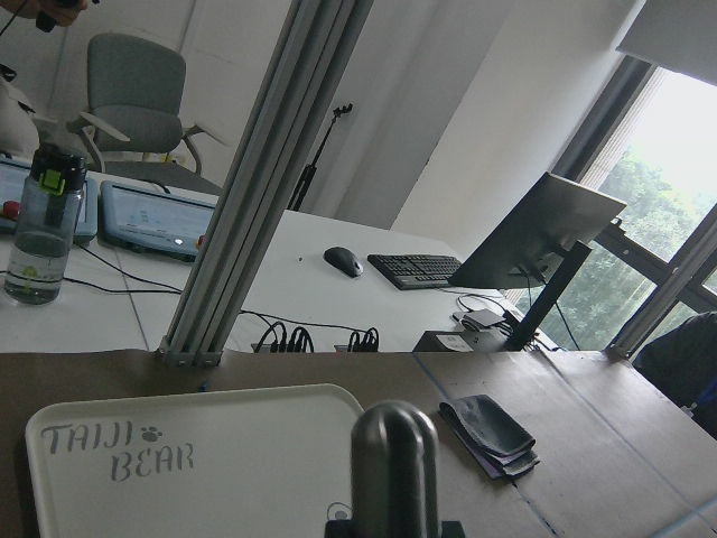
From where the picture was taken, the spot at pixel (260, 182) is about 492 mm away.
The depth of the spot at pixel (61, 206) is 604 mm.
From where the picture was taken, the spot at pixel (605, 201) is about 1135 mm away.
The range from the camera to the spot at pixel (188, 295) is 534 mm.
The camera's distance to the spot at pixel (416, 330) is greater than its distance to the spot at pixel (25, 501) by 639 mm.
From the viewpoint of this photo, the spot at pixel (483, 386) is 810 mm away.
